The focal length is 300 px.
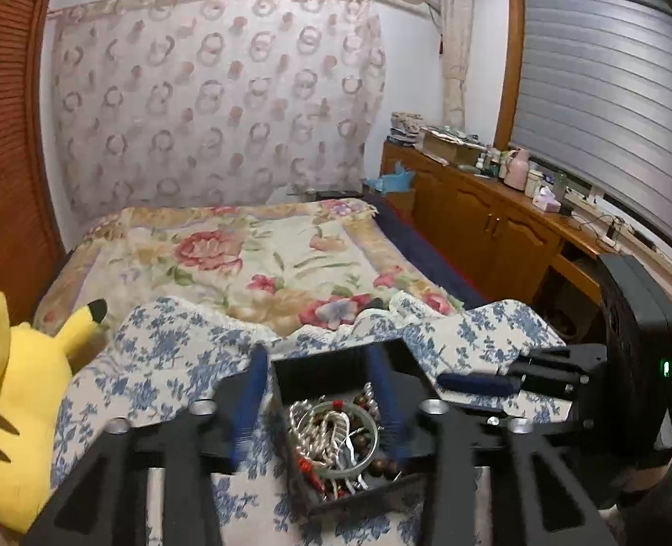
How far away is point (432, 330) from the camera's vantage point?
370 mm

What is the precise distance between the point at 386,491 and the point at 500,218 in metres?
1.495

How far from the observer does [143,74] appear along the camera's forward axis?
3.990 ft

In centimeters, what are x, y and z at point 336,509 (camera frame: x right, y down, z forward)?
(0.4, 19.1, 18.3)

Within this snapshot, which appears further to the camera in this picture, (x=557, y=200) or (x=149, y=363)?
(x=557, y=200)

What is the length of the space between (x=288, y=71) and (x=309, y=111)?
32.8cm

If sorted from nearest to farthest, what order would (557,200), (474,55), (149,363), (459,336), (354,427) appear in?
1. (354,427)
2. (459,336)
3. (149,363)
4. (557,200)
5. (474,55)

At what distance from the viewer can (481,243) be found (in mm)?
1490

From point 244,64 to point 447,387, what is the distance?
201.2cm

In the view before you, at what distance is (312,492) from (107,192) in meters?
2.143

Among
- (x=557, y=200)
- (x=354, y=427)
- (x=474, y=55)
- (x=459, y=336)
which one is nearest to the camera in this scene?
(x=354, y=427)

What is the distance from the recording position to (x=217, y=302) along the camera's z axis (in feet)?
2.480

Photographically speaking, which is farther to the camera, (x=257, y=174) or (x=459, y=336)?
(x=257, y=174)

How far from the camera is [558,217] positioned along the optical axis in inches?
46.54

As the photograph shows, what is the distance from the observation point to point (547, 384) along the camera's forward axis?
0.151 metres

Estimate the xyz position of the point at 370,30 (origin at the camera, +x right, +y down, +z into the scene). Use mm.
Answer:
(276, -1738, 1578)

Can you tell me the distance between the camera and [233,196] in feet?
6.373

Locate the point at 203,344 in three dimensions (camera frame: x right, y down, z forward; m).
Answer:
(-0.286, 0.155, 0.580)

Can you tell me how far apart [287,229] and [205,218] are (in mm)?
374

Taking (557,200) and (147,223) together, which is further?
(557,200)

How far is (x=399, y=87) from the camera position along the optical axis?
1944 millimetres

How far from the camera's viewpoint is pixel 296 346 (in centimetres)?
65.0

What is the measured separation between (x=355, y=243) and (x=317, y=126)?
119.1 cm
